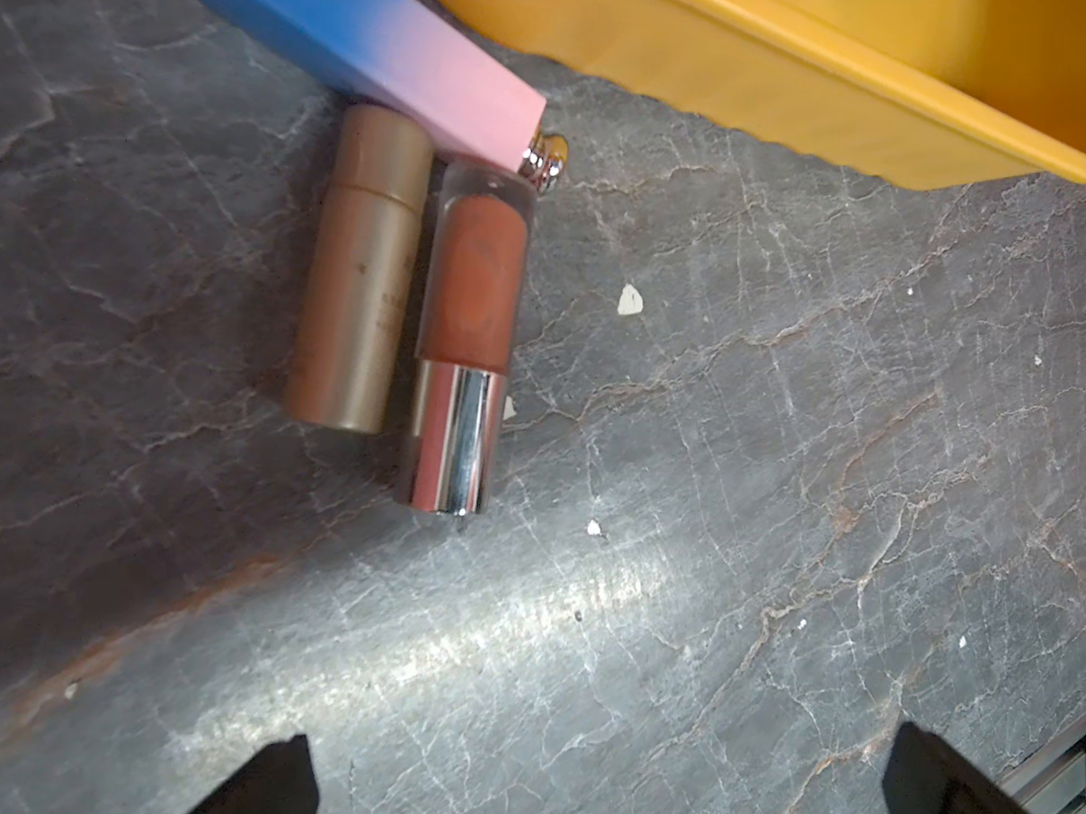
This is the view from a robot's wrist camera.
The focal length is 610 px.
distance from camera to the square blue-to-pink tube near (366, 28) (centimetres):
12.5
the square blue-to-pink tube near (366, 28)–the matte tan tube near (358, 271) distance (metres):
0.046
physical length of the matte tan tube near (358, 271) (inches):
2.5
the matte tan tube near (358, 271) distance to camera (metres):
0.128
